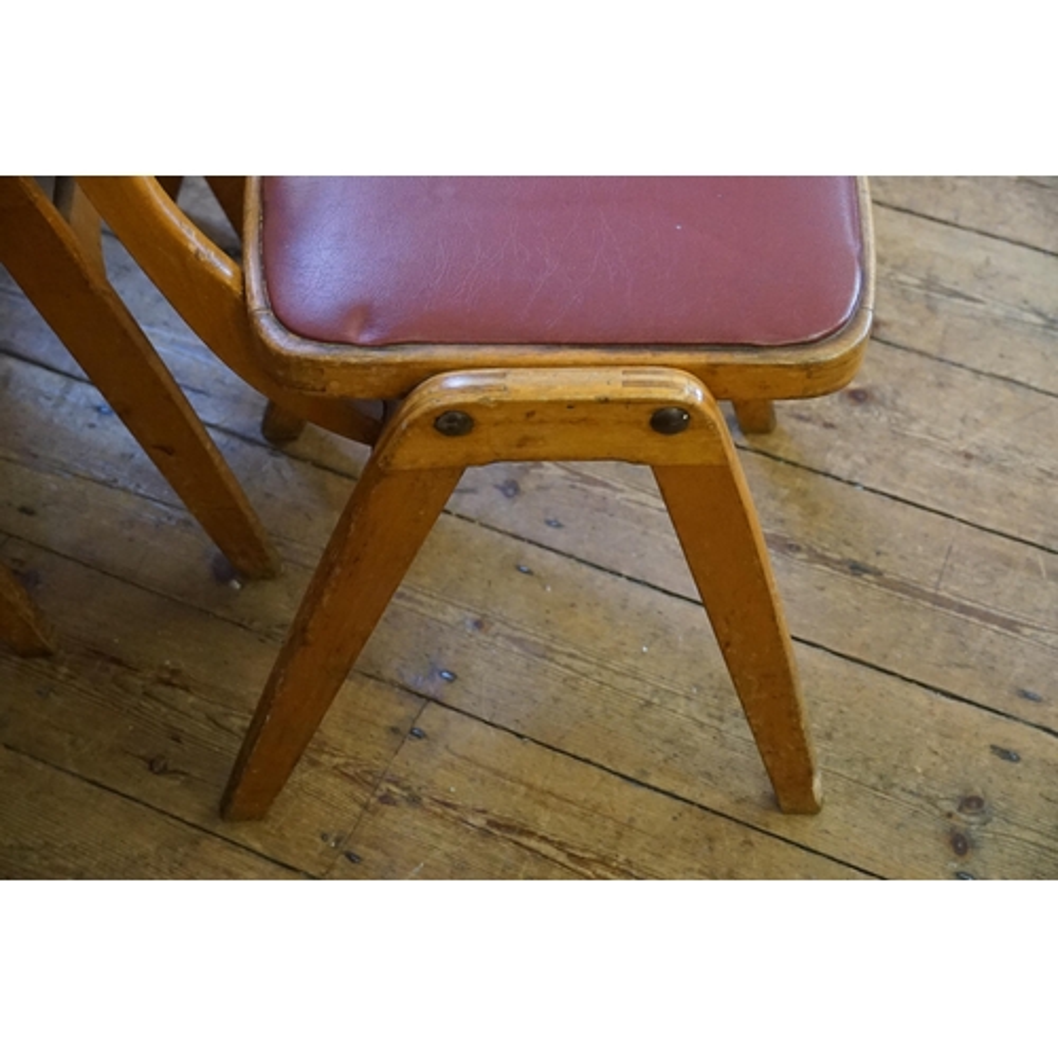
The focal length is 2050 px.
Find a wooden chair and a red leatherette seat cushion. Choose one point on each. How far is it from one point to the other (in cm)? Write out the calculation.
Wooden chair: pixel (521, 375), depth ≈ 118.4 cm
Red leatherette seat cushion: pixel (563, 259), depth ≈ 122.2 cm
Difference in the image plane ≈ 7.6 cm
Depth difference = 122.2 − 118.4 = 3.8 cm
Straight-line distance = √(difference in the image plane² + depth difference²) = √(7.6² + 3.8²) = 8.5 cm
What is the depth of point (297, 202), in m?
1.253
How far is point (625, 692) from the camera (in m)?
1.601
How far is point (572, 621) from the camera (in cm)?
164.0
